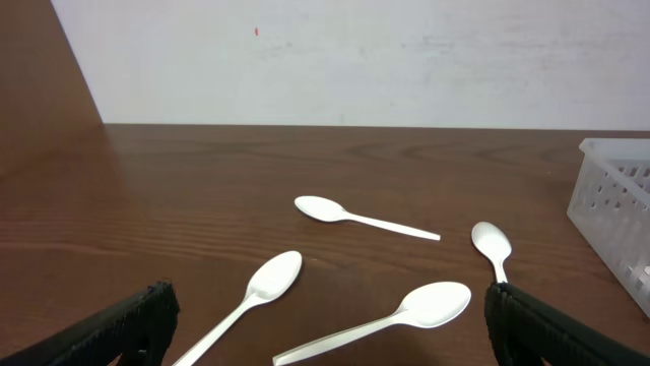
Depth of the spot at pixel (x=566, y=268) from the viewer, in mm? Roughly is fine.
311 mm or so.
When you look at this picture and think about how far things are from the camera, which would you say is nearer, the spot at pixel (x=498, y=350) or the spot at pixel (x=285, y=298)?
That's the spot at pixel (x=498, y=350).
Camera distance of the spot at pixel (x=514, y=44), in mm? Roughly is fine.
500 mm.
Please compute the straight-line distance between the spot at pixel (x=98, y=204) and the spot at pixel (x=498, y=350). Answer in mm. Roughly is fine.
Around 486 mm, point to point.
which is deeper the spot at pixel (x=48, y=171) or the spot at pixel (x=98, y=204)
My answer is the spot at pixel (x=48, y=171).
The spot at pixel (x=285, y=298) and the spot at pixel (x=514, y=44): distance, in mm? Roughly is fine.
Close to 497 mm.
What is the direct line distance between the spot at pixel (x=566, y=268) and the spot at pixel (x=226, y=175), in mm? Roughly is fine.
Estimated: 420 mm.
How far does the camera sit from the spot at pixel (x=226, y=175), in mm? Roughly is fine.
Roughly 480 mm.
